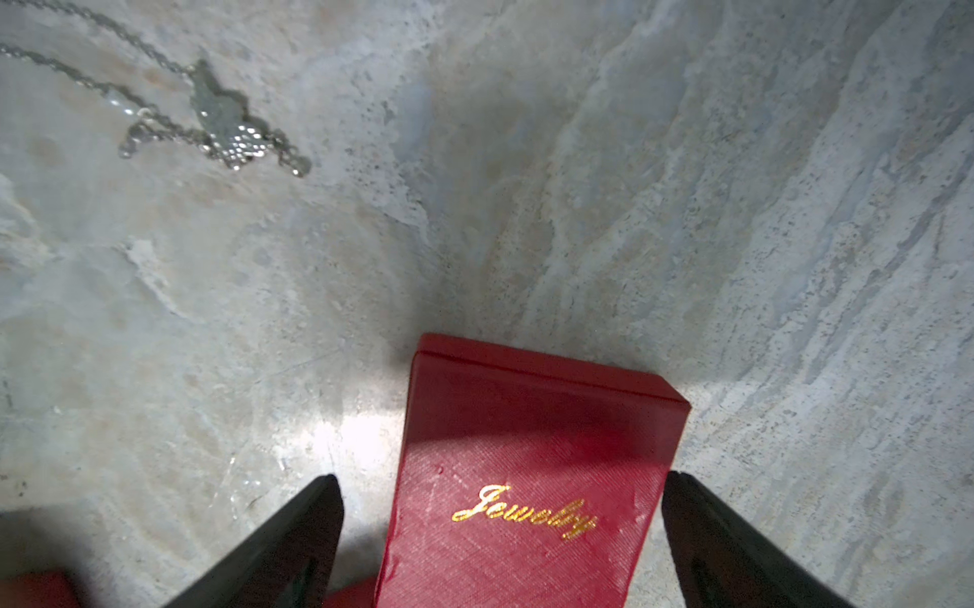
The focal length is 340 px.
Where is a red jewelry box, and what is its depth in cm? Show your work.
Location: (539, 440)
Edges: (399, 470), (652, 511)
Span in pixels = √((652 − 399)² + (511 − 470)²) = 256 px
Physical span ≈ 7.8 cm
Distance = focal length × physical span ÷ span in pixels = 340 × 7.8 ÷ 256 = 10.4 cm
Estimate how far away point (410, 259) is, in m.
0.107
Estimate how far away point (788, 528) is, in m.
0.143
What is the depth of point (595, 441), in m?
0.100
